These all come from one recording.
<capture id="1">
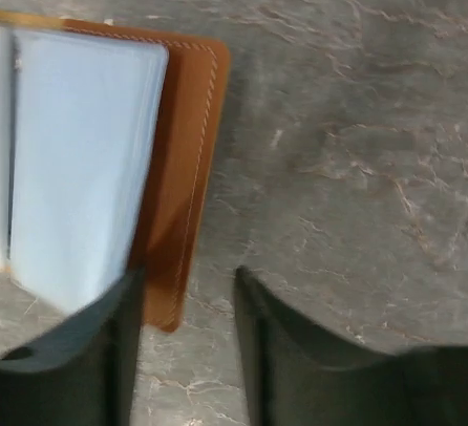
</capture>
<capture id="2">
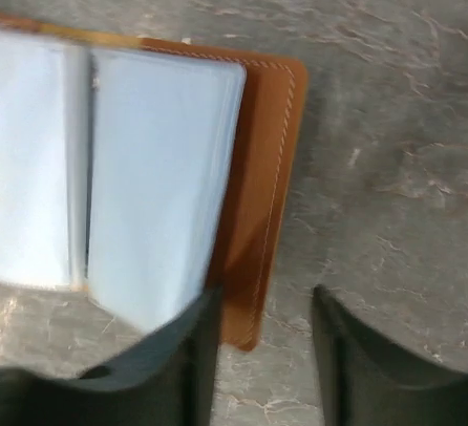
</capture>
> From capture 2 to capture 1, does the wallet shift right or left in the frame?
left
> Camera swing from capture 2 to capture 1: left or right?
right
